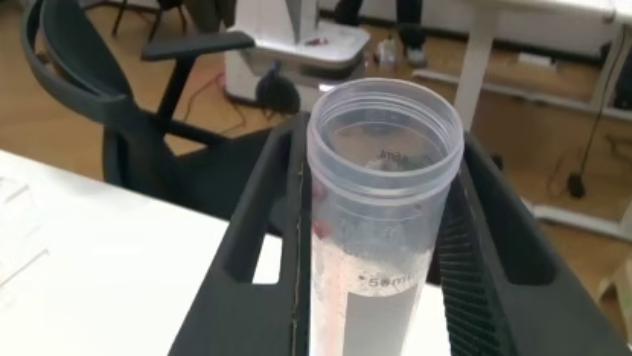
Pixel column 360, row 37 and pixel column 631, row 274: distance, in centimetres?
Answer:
Around 137.6 centimetres.
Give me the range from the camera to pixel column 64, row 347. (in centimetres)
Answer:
Close to 34.2 centimetres.
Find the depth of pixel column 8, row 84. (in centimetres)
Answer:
Around 218.8 centimetres.
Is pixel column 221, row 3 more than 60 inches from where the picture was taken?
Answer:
Yes
